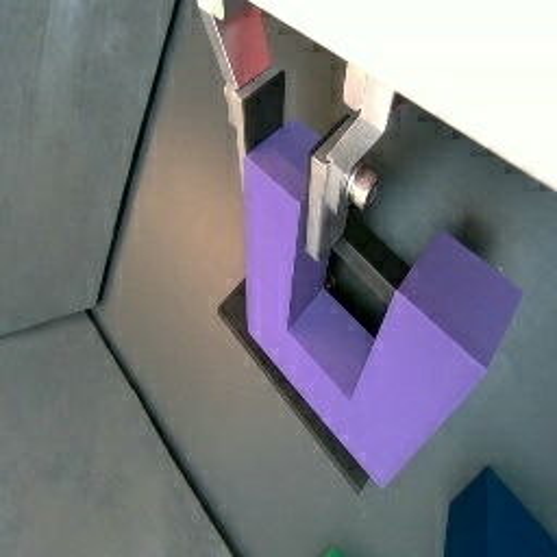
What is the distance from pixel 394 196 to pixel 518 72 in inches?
5.53

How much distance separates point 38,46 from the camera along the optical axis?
259mm

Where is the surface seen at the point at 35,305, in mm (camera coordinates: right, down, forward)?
(-244, 21, 347)

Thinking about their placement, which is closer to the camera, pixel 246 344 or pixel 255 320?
pixel 255 320

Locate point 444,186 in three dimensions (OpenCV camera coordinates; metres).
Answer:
(0.093, -0.037, 0.182)

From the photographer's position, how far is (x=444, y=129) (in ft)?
0.588

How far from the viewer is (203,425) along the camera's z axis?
11.81 inches

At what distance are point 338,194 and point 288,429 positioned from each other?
177 millimetres

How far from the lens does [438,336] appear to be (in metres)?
0.102

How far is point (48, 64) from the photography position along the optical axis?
26.5 cm

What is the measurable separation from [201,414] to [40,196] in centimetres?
20.7

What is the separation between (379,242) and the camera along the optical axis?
197 mm

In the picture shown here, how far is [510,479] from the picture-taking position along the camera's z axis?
0.180 m

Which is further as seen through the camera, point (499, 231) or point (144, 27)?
point (144, 27)

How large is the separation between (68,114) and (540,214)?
33.1cm

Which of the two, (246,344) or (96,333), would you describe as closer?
(246,344)

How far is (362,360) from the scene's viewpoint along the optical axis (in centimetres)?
16.5

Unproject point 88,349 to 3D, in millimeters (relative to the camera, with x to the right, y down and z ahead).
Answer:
(-194, 56, 355)

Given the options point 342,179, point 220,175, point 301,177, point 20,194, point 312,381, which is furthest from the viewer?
point 20,194

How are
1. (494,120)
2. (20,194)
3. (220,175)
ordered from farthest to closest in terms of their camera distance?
(20,194), (220,175), (494,120)

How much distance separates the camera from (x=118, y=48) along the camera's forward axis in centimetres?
26.6

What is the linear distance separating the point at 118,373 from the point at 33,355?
0.095 metres

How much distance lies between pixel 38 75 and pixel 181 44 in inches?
4.55
